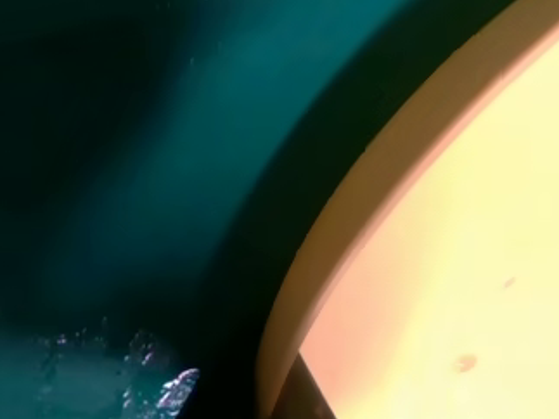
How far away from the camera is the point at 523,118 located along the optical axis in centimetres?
9.3

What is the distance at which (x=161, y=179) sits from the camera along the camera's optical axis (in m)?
0.076

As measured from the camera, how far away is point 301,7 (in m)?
0.069

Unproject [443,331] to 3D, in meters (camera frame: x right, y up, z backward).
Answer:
(0.033, -0.024, -0.115)

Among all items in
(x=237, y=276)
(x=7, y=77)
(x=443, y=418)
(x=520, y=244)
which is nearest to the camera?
(x=7, y=77)

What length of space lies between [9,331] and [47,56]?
0.042 metres

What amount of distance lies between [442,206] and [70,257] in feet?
0.197

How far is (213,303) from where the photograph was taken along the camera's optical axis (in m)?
0.090

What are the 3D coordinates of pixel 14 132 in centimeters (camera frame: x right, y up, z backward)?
(-3.2, 0.9, -6.7)

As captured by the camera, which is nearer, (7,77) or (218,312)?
(7,77)

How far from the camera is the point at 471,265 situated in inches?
4.25

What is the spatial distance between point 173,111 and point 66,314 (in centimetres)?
3.5

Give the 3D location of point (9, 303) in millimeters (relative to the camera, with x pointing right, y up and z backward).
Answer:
(-38, -13, -79)

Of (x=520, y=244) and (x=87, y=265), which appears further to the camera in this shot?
(x=520, y=244)

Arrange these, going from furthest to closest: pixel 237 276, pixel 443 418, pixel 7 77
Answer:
pixel 443 418 > pixel 237 276 > pixel 7 77

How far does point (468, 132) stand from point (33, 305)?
0.231 feet

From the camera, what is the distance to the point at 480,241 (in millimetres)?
105

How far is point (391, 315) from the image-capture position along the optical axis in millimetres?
107

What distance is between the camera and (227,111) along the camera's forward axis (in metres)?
0.074

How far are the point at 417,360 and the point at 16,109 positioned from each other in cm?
9.0

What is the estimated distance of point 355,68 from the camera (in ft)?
0.251

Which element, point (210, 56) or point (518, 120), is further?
point (518, 120)
